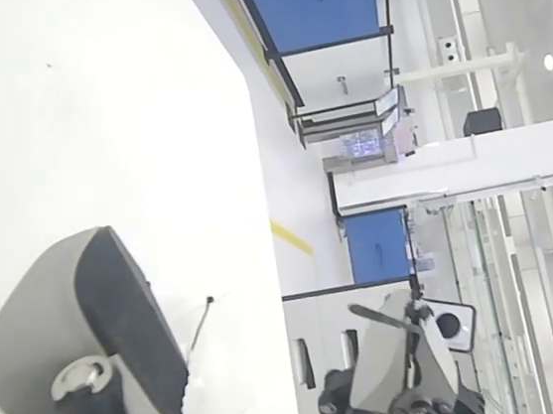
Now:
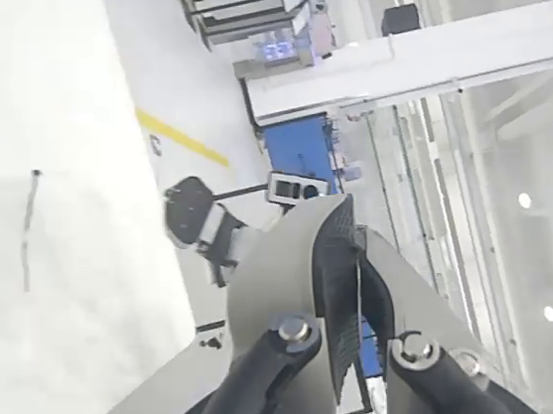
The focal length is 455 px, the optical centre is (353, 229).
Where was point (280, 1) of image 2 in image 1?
[373, 106]
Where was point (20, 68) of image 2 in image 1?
[191, 181]
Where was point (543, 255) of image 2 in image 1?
out of view
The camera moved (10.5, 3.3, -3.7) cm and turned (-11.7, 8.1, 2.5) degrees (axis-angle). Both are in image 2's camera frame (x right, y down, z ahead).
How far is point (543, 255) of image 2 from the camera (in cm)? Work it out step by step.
Same point in image 1: out of view, so can't triangulate
Depth: about 410.4 cm
